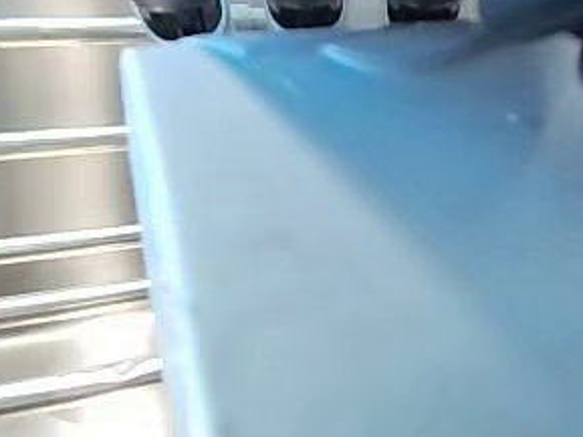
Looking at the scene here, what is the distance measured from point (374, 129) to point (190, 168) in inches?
0.91

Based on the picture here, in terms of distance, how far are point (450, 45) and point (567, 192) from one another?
27 millimetres

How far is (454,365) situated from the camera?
6.3 centimetres

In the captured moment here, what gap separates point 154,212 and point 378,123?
29 mm

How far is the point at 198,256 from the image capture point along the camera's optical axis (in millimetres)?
66

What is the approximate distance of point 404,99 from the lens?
0.080 meters

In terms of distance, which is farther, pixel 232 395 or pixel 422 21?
pixel 422 21

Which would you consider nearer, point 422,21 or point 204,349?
point 204,349

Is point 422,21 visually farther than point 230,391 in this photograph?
Yes

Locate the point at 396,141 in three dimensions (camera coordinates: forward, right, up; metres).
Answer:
(0.078, 0.014, 0.010)

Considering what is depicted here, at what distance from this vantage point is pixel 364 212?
0.244 ft

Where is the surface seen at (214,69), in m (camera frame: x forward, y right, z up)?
(0.078, -0.009, 0.019)

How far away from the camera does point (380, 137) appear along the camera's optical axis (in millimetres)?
77

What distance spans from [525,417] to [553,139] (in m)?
0.040

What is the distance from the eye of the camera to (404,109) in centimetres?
7.9

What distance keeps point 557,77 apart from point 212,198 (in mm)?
56

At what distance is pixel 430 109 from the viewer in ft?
0.264

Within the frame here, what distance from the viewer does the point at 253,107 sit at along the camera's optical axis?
7.6 cm

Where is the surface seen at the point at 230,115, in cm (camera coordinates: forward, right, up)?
(7.5, -0.7, 1.2)

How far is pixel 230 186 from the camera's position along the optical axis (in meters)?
0.071
